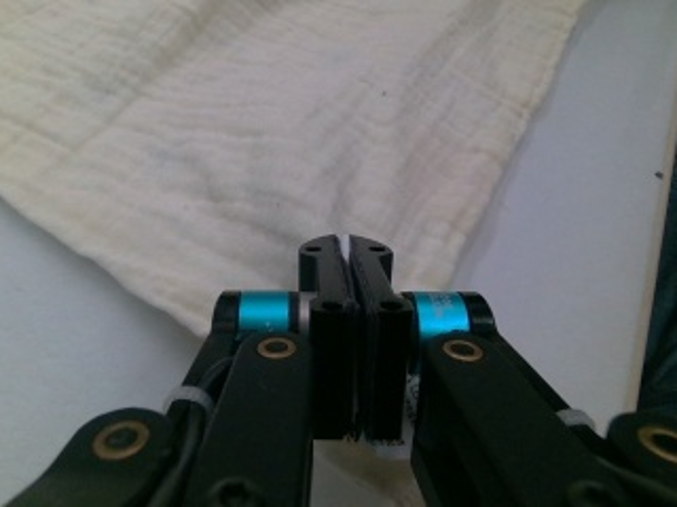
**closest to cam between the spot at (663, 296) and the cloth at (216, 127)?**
The cloth at (216, 127)

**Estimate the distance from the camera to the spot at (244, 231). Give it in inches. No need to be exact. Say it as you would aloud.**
Six inches

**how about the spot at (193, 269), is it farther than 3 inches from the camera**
Yes

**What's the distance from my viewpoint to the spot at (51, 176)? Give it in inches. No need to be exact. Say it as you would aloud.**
Six inches

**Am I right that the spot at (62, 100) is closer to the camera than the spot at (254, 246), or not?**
No

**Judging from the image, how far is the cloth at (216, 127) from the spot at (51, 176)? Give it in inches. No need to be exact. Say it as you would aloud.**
Two inches

